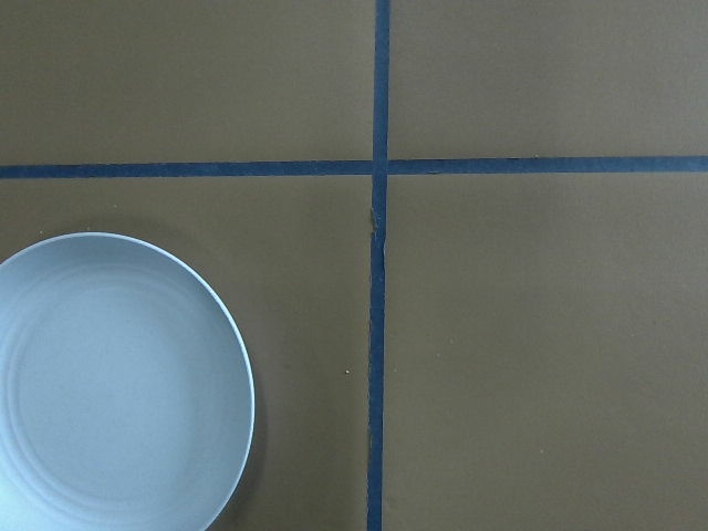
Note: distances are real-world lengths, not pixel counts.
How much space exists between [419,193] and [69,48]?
283 mm

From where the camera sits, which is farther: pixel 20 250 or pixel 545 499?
pixel 20 250

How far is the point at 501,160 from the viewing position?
34.7 cm

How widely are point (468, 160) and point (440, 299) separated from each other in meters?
0.096

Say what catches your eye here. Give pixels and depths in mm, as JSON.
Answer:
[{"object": "blue plate", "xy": [111, 387], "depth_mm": 368}]

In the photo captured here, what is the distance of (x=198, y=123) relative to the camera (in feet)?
1.212

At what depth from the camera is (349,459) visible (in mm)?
355

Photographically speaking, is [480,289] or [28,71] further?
[28,71]

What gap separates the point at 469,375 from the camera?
1.138ft

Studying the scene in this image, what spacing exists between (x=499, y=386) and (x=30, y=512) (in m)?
0.343

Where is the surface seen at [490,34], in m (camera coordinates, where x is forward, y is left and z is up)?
(0.349, -0.092, 0.156)

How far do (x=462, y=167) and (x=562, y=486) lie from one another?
223 millimetres

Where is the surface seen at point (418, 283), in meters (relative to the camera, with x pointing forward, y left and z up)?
(0.351, -0.043, -0.014)

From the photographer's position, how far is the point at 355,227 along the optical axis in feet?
1.169

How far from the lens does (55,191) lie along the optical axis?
38.1 centimetres

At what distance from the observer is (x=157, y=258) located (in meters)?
0.352

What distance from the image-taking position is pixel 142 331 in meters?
0.366
